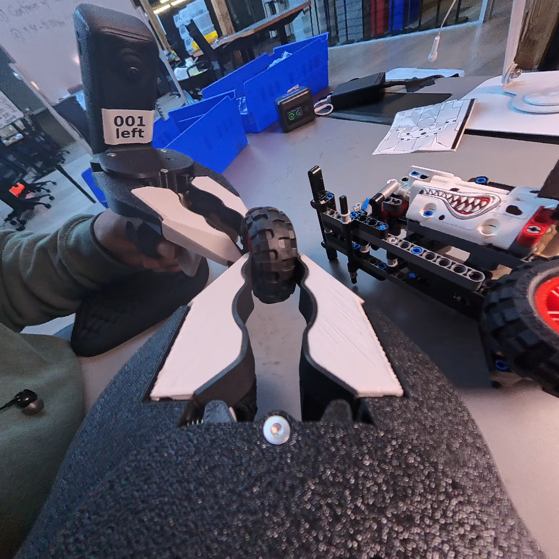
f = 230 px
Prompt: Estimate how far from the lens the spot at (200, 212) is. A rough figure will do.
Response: about 8 in

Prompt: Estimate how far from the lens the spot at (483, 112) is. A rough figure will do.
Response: about 13 in

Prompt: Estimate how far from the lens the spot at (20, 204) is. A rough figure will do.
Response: about 136 in

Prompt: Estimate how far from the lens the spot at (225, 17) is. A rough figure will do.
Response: about 164 in

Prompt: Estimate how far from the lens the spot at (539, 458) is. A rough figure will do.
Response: about 5 in

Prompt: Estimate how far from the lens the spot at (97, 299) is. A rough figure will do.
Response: about 12 in

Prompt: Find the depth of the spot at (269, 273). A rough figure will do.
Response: about 5 in

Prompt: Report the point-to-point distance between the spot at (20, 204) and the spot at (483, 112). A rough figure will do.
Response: about 207 in

